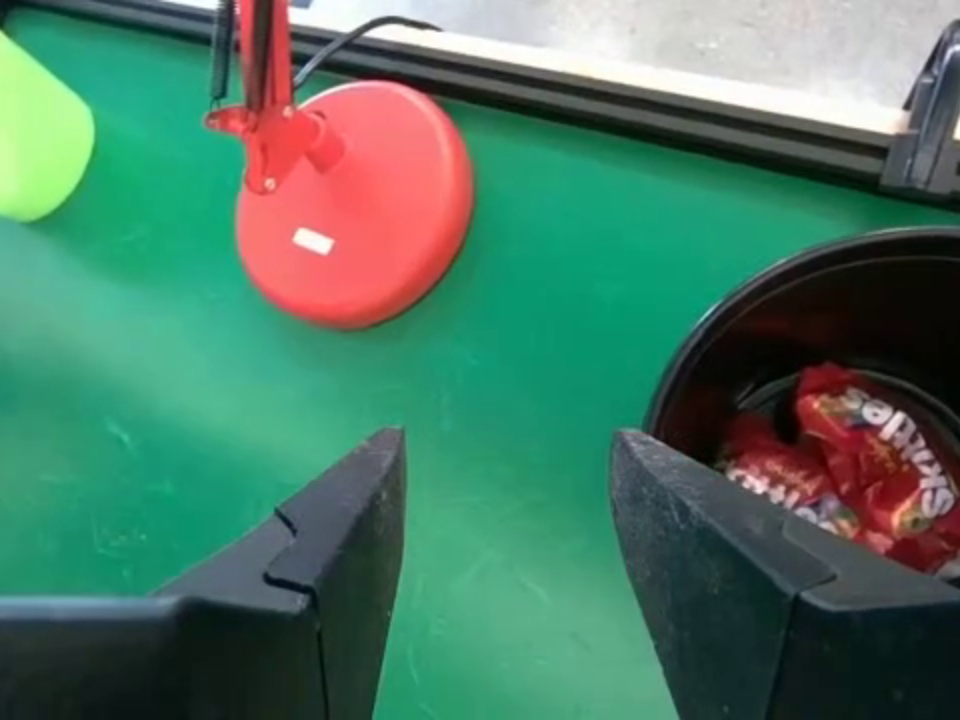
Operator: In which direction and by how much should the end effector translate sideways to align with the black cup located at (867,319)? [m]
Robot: Right: 0.136 m
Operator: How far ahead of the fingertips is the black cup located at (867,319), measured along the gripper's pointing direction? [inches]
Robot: Roughly 5.1 in
